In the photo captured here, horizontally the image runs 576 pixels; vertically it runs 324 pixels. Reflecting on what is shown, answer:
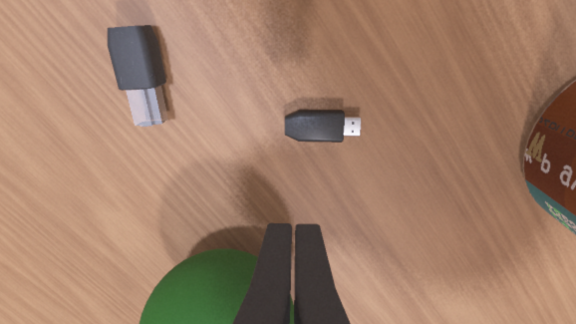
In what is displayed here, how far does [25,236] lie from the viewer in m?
0.176

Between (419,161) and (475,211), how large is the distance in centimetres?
3.9

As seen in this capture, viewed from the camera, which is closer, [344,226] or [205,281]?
[205,281]

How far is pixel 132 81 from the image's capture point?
12.7cm

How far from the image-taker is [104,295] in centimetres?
18.9

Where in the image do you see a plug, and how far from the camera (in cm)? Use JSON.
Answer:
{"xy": [321, 126], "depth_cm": 13.7}

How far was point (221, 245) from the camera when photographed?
0.563ft

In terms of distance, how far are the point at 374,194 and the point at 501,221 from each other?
0.203 feet

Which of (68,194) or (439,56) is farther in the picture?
(68,194)

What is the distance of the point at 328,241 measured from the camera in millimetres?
167

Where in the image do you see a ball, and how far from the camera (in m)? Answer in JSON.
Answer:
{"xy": [201, 296], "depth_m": 0.124}

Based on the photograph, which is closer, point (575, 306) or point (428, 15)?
point (428, 15)

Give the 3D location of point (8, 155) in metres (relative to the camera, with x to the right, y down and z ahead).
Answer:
(-0.130, -0.003, 0.158)

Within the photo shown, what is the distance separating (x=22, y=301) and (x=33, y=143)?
102 millimetres

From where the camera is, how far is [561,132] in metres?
0.121

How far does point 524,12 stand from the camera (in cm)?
12.3

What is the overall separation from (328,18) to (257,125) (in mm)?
52

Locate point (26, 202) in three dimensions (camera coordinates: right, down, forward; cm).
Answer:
(-12.9, 2.0, 16.8)

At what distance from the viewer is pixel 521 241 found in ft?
0.529
